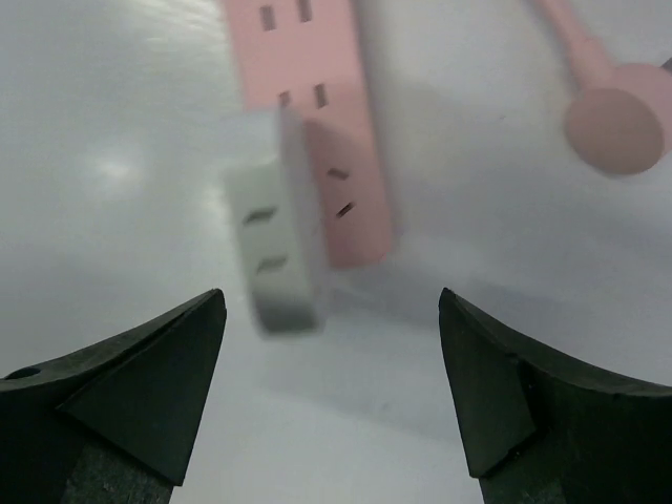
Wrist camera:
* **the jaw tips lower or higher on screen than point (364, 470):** higher
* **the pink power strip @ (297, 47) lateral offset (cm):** left: 1.1
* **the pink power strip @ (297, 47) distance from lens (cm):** 14.3
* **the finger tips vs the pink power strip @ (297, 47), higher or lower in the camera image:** lower
